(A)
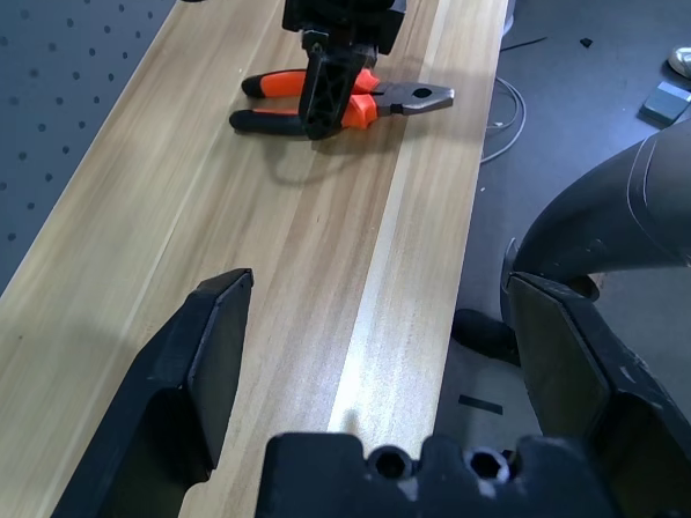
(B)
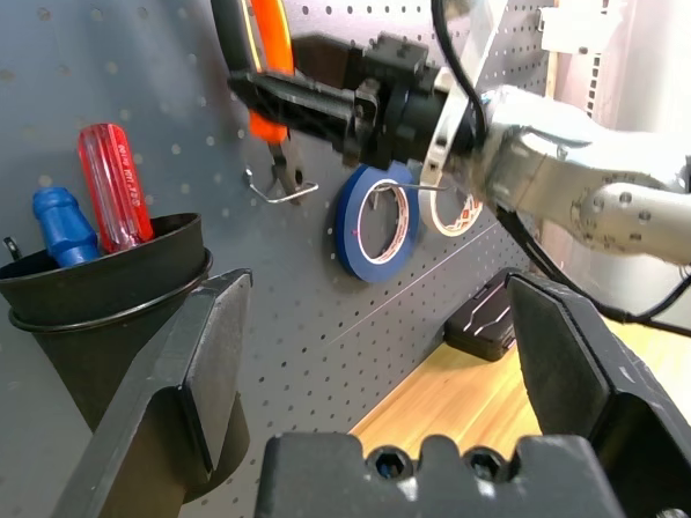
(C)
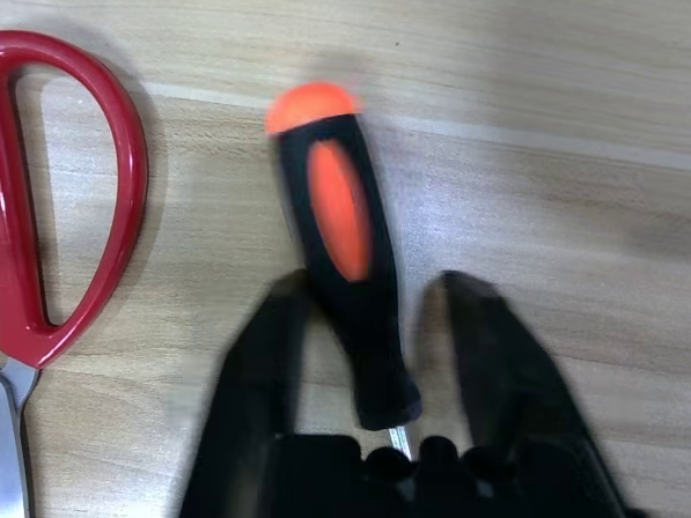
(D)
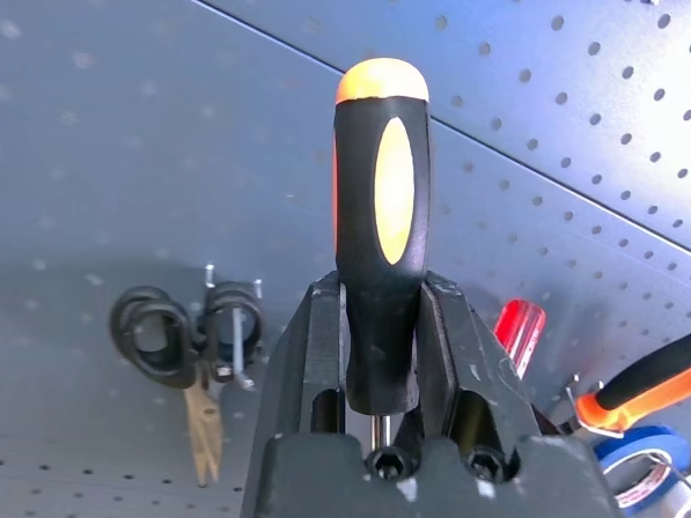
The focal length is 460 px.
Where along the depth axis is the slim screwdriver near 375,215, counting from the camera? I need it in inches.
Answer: Somewhere near 4.2 inches.
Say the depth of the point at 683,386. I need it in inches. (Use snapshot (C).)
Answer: Around 4.8 inches.
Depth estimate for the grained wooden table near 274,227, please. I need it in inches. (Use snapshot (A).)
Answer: Close to 11.5 inches.
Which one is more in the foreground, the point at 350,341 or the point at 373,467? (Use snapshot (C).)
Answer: Closer: the point at 373,467
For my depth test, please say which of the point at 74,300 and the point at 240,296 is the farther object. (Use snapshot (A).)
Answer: The point at 74,300 sits farther back.
